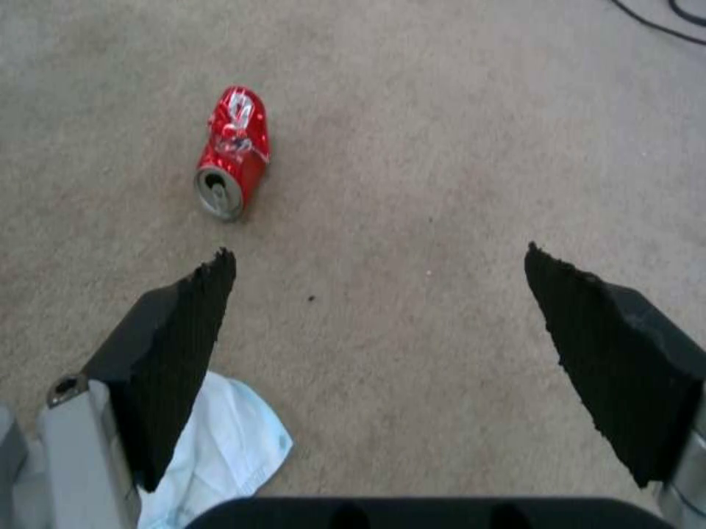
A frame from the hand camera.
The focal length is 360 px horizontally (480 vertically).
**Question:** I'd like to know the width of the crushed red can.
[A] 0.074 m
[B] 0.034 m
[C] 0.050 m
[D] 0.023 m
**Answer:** A

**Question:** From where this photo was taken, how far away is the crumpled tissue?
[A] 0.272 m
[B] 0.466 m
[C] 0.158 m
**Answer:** A

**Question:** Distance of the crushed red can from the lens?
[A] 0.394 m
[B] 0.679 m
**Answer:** A

